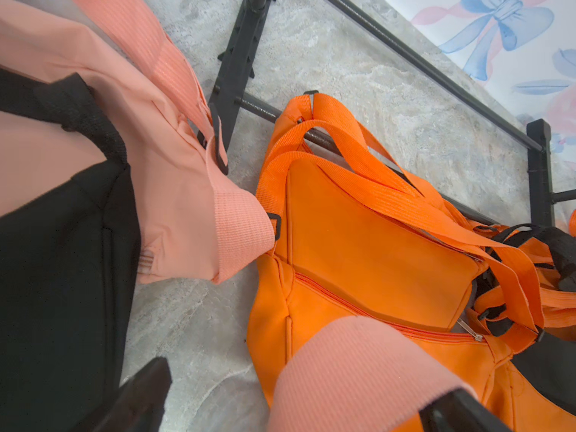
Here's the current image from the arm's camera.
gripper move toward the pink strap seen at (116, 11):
Left: 138mm, then up: 138mm, then forward: 188mm.
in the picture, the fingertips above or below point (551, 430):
Above.
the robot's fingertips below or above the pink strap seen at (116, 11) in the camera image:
Below.
